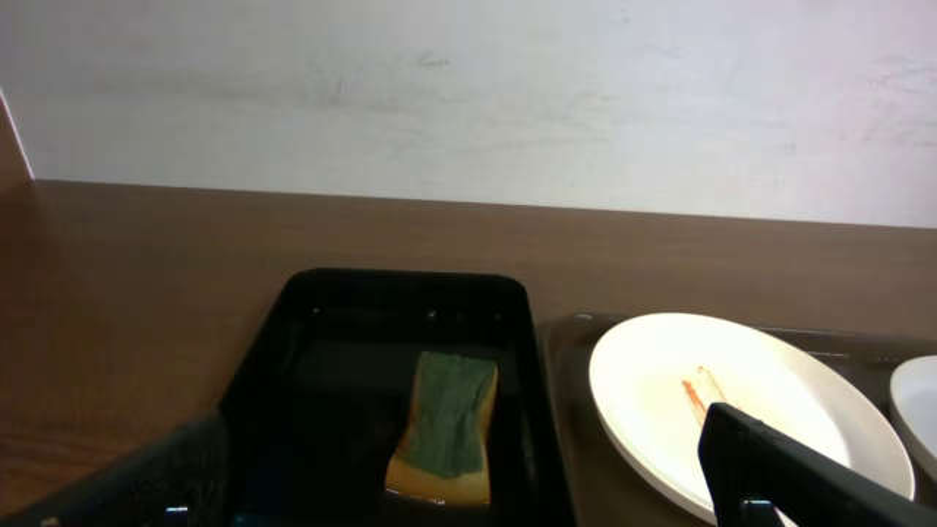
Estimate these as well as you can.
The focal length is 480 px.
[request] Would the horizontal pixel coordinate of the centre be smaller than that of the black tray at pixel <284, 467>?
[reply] no
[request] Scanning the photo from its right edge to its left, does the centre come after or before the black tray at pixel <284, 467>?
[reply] before
